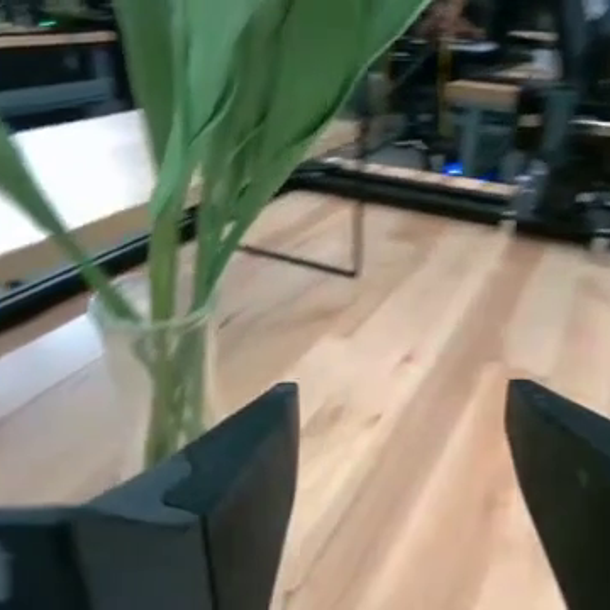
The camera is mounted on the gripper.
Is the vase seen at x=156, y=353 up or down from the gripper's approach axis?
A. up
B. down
B
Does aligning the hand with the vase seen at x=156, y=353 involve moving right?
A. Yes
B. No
B
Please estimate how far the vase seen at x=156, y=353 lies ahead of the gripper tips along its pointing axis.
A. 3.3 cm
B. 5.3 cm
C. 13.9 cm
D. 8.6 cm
D
